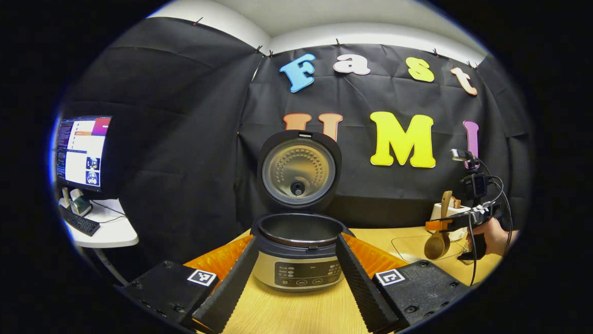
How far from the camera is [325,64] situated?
2.654 ft

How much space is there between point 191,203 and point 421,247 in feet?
3.41

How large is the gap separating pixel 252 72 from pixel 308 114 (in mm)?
584

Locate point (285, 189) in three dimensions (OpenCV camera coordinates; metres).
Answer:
(-0.031, 0.070, 0.430)

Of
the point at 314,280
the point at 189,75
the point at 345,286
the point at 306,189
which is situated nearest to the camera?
the point at 314,280

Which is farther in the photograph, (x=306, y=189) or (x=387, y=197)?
(x=387, y=197)

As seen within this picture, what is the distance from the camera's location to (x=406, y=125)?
0.61 metres

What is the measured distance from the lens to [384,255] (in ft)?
0.29

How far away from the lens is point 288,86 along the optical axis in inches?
34.91

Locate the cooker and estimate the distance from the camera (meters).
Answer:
[299,257], 0.202 meters

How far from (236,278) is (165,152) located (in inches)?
30.24

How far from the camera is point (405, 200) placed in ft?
1.99

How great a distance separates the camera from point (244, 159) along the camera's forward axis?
2.810ft

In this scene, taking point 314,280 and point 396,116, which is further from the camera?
point 396,116

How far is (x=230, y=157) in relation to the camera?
0.83 m

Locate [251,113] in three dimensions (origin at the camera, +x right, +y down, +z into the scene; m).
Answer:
(-0.269, -0.358, 0.877)

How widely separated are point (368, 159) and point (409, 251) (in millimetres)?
485

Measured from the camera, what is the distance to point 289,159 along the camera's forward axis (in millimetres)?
408

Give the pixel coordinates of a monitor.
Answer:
(81, 151)
